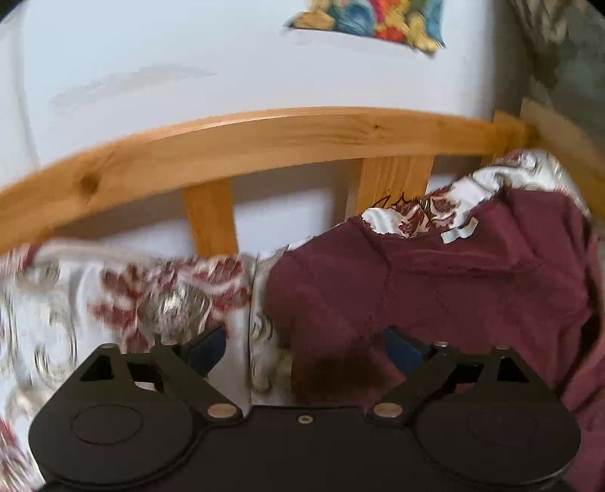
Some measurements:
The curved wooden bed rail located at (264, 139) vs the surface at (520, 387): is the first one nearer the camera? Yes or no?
No.
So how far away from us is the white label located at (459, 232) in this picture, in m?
Around 0.272m.
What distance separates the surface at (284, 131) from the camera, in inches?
Around 9.3in.
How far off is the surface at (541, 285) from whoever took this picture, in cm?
Around 22.2cm.
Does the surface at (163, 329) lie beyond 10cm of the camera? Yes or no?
Yes.
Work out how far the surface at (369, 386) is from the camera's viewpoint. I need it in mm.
Around 189mm.
